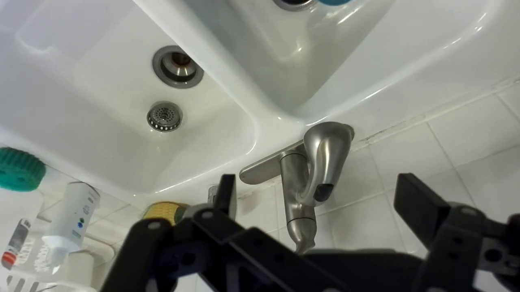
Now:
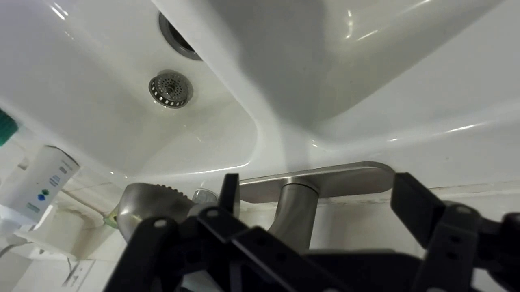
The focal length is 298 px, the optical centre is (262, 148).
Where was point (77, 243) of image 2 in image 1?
[93, 280]
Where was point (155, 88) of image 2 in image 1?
[151, 118]
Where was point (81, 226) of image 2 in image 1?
[93, 264]
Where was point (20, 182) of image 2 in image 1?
[59, 215]
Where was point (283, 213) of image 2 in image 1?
[288, 174]
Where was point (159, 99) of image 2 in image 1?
[155, 127]
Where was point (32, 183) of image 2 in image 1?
[71, 213]
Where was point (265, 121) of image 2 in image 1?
[261, 114]
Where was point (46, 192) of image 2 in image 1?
[82, 220]
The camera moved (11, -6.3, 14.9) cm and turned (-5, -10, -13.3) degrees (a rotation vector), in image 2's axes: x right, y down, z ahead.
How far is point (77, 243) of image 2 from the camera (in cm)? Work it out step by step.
In image 1: (93, 280)
Lens distortion: small
With the camera's turn undone = (93, 280) rotated by (5, 10, 13.3) degrees = (140, 209)
Disparity in x = 140 − 77 = 63 px
Pixels from centre = 140 − 262 = -122 px
Depth = (focal length × move right − pixels from centre × move ahead) ÷ disparity = (298 × 11 − (-122) × 14.9) ÷ 63 = (3278 − (-1817.8)) ÷ 63 = 5095.8 ÷ 63 = 80.9 cm
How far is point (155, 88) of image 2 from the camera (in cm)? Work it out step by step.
In image 1: (151, 118)
Lens distortion: small
With the camera's turn undone = (151, 118) rotated by (5, 10, 13.3) degrees = (218, 75)
Disparity in x = 218 − 155 = 63 px
Pixels from centre = 218 − 262 = -44 px
Depth = (focal length × move right − pixels from centre × move ahead) ÷ disparity = (298 × 11 − (-44) × 14.9) ÷ 63 = (3278 − (-655.6)) ÷ 63 = 3933.6 ÷ 63 = 62.4 cm
